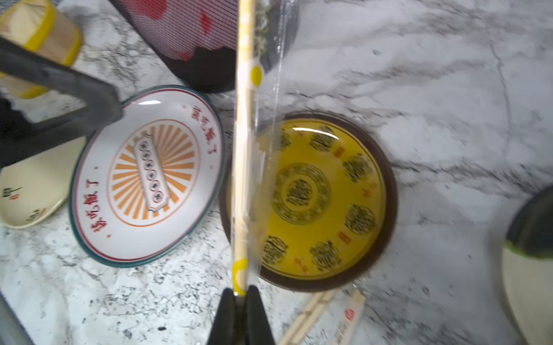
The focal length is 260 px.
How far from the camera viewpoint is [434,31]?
0.934 ft

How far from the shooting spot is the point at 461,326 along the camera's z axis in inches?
7.91

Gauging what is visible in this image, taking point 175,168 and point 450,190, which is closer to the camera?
point 450,190

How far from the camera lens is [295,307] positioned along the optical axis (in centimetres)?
22.0

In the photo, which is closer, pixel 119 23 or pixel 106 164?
pixel 106 164

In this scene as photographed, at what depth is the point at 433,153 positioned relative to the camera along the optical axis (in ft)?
0.80

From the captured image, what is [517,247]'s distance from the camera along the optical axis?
0.649 ft

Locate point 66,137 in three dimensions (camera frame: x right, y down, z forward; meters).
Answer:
(-0.101, -0.016, 0.109)

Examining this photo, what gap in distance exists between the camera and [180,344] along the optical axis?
224 mm

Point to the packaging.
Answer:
(276, 54)

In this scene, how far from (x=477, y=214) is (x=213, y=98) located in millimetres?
275

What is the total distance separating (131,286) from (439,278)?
0.892 feet

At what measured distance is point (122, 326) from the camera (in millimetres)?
238

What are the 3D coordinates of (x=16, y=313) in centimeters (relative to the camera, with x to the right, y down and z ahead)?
(-29.8, 15.1, 26.1)

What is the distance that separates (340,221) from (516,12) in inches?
10.13

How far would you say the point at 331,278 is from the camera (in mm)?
210

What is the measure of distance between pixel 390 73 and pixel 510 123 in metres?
0.10

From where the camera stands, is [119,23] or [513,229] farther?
[119,23]
